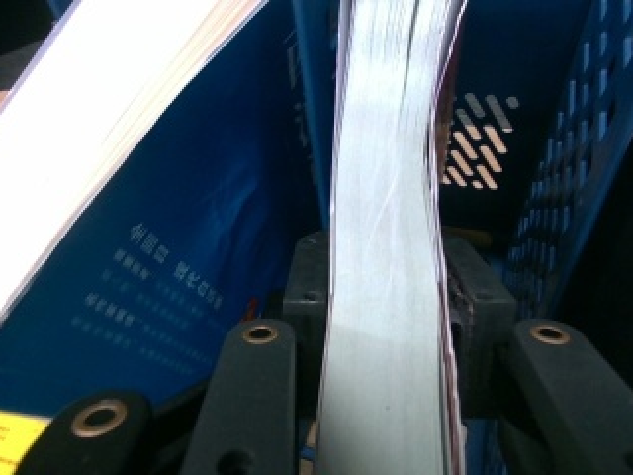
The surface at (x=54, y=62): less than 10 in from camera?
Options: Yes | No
Yes
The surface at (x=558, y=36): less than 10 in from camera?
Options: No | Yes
Yes
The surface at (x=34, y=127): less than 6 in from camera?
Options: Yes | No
Yes
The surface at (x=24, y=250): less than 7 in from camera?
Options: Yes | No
Yes
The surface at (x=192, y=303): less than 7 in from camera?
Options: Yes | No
Yes
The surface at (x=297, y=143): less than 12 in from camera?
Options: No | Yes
Yes
